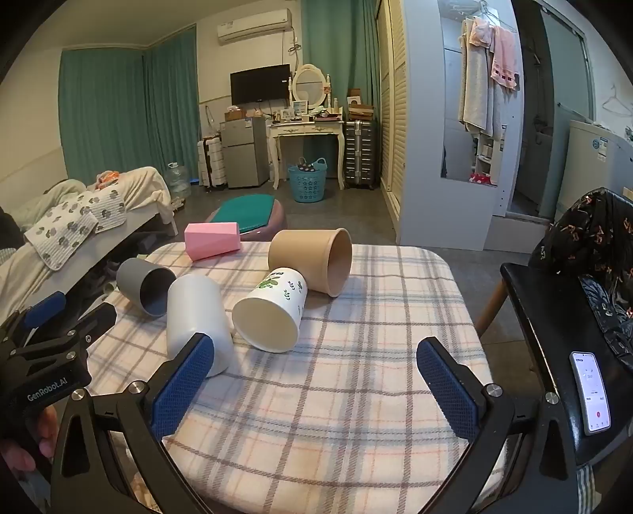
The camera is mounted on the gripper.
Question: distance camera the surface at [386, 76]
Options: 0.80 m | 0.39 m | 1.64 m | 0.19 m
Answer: 1.64 m

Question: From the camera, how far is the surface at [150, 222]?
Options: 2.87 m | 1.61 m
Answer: 1.61 m

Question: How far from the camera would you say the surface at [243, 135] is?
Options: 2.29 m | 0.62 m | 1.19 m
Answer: 2.29 m

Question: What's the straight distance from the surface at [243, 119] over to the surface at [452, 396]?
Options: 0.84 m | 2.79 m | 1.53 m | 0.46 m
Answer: 2.79 m

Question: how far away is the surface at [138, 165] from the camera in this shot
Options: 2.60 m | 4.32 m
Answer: 2.60 m

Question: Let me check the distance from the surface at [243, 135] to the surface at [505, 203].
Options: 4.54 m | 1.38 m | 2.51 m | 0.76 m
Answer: 2.51 m

